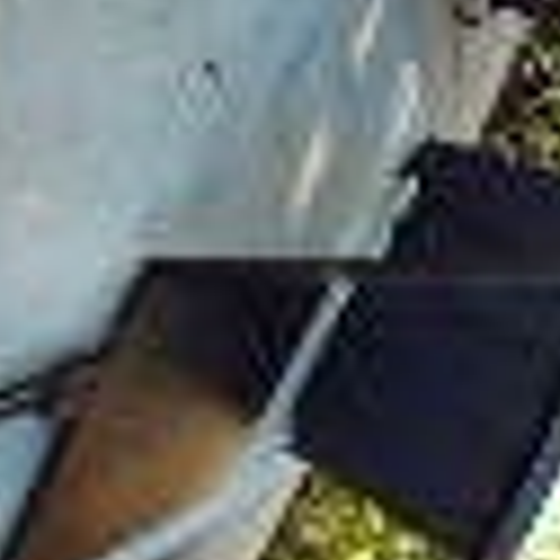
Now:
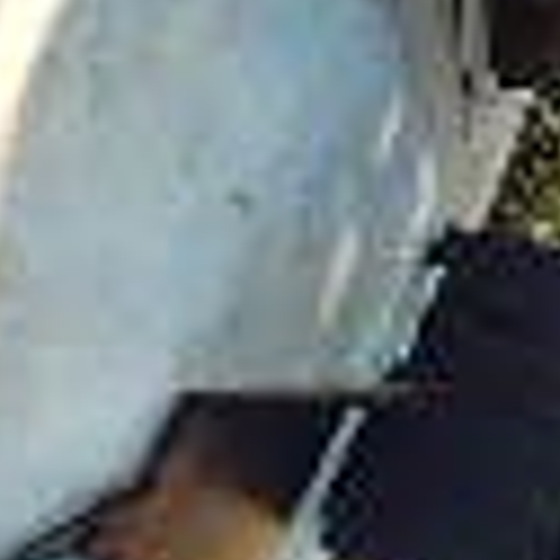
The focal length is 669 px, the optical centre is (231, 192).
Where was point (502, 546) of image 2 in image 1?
[467, 466]
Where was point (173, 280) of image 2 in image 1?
[140, 140]
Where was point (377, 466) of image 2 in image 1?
[350, 373]
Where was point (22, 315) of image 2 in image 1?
out of view
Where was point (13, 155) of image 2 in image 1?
out of view
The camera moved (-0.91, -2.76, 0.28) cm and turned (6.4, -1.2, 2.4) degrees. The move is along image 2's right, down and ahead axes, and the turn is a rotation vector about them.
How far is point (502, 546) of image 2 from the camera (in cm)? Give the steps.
In image 1: (467, 466)
Lens distortion: too large to triangulate
Estimated depth ≈ 64.0 cm
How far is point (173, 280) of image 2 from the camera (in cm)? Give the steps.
In image 1: (140, 140)
Lens distortion: small
With the camera's turn undone = (140, 140) rotated by (-6.4, 1.2, -2.4) degrees = (154, 218)
Shift in y = 218 - 280 = -62 px
Pixels from centre = 218 - 192 = 26 px
Depth = (focal length × move down - pixels from centre × move ahead) / shift = (669 × (-2.76) - 26 × 0.28) / (-62) = (-1846.44 - 7.28) / (-62) = -1853.72 / (-62) = 29.9 cm
